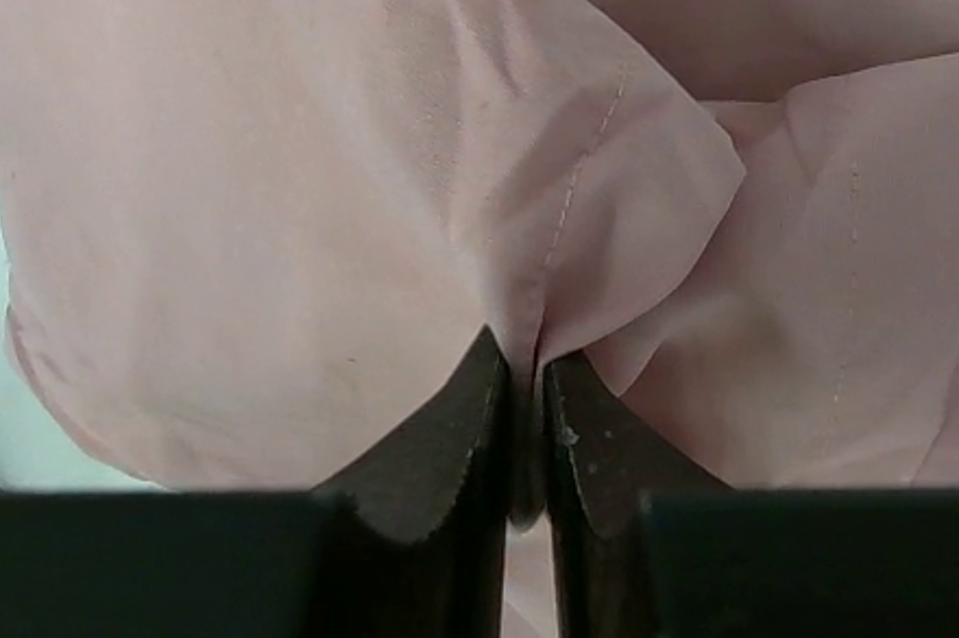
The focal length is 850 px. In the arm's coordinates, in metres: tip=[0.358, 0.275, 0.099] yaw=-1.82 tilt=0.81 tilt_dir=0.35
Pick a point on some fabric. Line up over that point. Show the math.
Fabric: at (356, 79)
Where the gripper would land: (696, 237)
Error right in the picture ~ -0.032 m
Error up in the picture ~ 0.044 m
Picture right, in the arm's axes = (cos(yaw), sin(yaw)) = (cos(-1.82), sin(-1.82)) = (-0.247, -0.969)
Picture up, in the arm's axes = (-sin(yaw), cos(yaw)) = (0.969, -0.247)
Move = error right * picture right + error up * picture up = -0.032 * (-0.247, -0.969) + 0.044 * (0.969, -0.247) = (0.051, 0.020) m
New position = tip + move = (0.358, 0.275) + (0.051, 0.020) = (0.409, 0.295) m
Length of the move = sqrt(0.051**2 + 0.020**2) = 0.055 m
Lined up before moving (within 0.02 m)? 0.055 >= 0.02, so no
